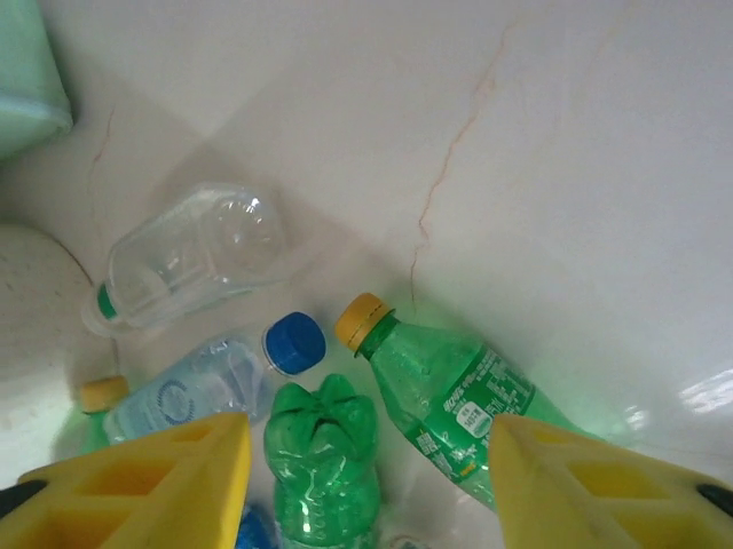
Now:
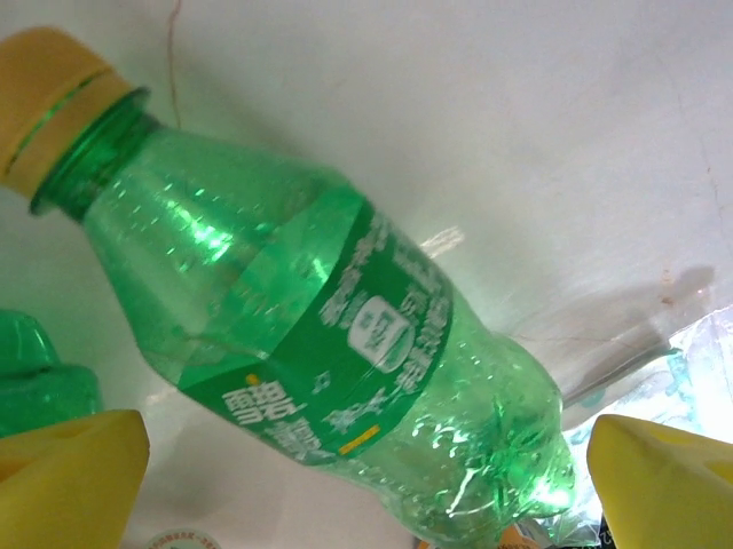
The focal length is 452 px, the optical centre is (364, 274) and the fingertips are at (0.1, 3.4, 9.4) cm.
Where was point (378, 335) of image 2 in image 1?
[471, 419]
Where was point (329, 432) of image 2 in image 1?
[453, 462]
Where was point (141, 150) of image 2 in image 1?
[391, 332]
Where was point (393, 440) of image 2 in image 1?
[482, 472]
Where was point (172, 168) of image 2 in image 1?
[401, 339]
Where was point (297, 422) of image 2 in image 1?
[440, 454]
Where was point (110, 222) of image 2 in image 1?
[378, 361]
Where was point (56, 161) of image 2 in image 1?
[363, 339]
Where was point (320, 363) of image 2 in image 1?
[443, 426]
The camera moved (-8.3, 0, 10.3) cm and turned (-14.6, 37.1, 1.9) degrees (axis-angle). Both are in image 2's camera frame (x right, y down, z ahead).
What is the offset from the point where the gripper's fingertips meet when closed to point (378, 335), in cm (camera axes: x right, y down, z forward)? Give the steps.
Same point in image 1: (471, 419)
Lens distortion: small
Corrected for the turn = (471, 419) rotated by (14.6, -37.1, -1.9) degrees = (168, 302)
Parallax in x = 168 − 378 = -210 px
Pixels from centre = 168 − 364 = -196 px
Depth = (focal length × move right − pixels from centre × move ahead) ÷ parallax = (452 × (-8.3) − (-196) × 10.3) ÷ (-210) = (-3751.6 − (-2018.8)) ÷ (-210) = -1732.8 ÷ (-210) = 8.3 cm
Right of the camera = (x − centre x) × depth ÷ focal length = (378 − 364) × 8.3 ÷ 452 = 0.3 cm
Down from the camera = (y − centre y) × depth ÷ focal length = (335 − 274) × 8.3 ÷ 452 = 1.1 cm
From the fingertips = (right, down, depth) − fingertips = (0.3, 1.1, 8.3) − (0.1, 3.4, 9.4) = (0.2, -2.3, -1.1) cm
Between the fingers? no
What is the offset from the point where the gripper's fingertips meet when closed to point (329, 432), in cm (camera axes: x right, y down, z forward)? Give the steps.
Same point in image 1: (453, 462)
Lens distortion: small
Corrected for the turn = (453, 462) rotated by (14.6, -37.1, -1.9) degrees = (152, 346)
Parallax in x = 152 − 329 = -177 px
Pixels from centre = 152 − 364 = -212 px
Depth = (focal length × move right − pixels from centre × move ahead) ÷ parallax = (452 × (-8.3) − (-212) × 10.3) ÷ (-177) = (-3751.6 − (-2183.6)) ÷ (-177) = -1568 ÷ (-177) = 8.9 cm
Right of the camera = (x − centre x) × depth ÷ focal length = (329 − 364) × 8.9 ÷ 452 = -0.7 cm
Down from the camera = (y − centre y) × depth ÷ focal length = (432 − 274) × 8.9 ÷ 452 = 3.1 cm
From the fingertips = (right, down, depth) − fingertips = (-0.7, 3.1, 8.9) − (0.1, 3.4, 9.4) = (-0.8, -0.3, -0.5) cm
Between the fingers? yes
